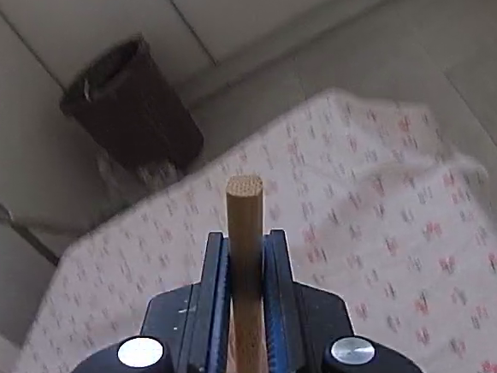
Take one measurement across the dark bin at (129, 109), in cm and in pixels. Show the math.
Actual size ≈ 22.0 cm
Opposite edges: (95, 140), (175, 91)
Apparent size = √((175 - 95)² + (140 - 91)²) = 94 px
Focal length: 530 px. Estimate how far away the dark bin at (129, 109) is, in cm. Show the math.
Depth = focal length × actual size / apparent size = 530 × 22.0 / 94 = 124.0 cm
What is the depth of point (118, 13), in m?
1.306
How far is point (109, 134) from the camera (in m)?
1.174
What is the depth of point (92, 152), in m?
1.383
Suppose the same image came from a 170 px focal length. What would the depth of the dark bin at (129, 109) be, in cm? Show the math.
Depth = focal length × actual size / apparent size = 170 × 22.0 / 94 = 39.8 cm
